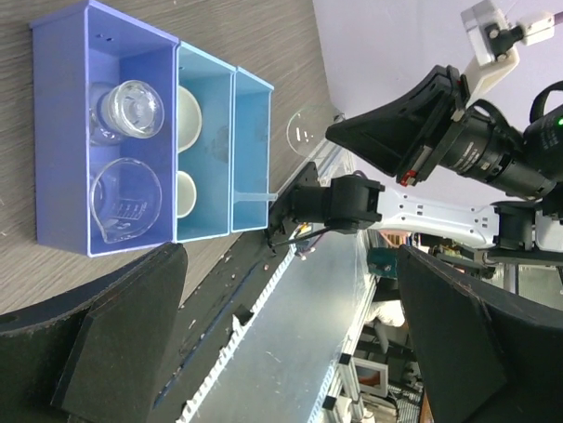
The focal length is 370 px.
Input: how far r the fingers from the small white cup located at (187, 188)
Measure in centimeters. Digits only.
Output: 23.8
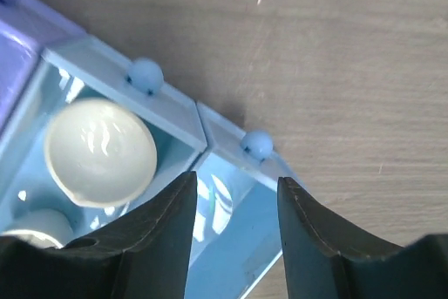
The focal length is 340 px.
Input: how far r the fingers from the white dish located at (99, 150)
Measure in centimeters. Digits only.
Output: 9.5
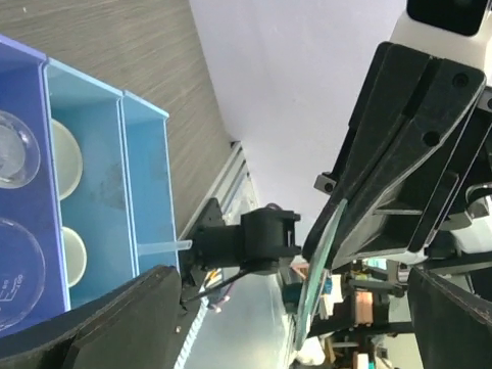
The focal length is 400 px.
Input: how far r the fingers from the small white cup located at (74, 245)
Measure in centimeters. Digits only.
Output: 22.9
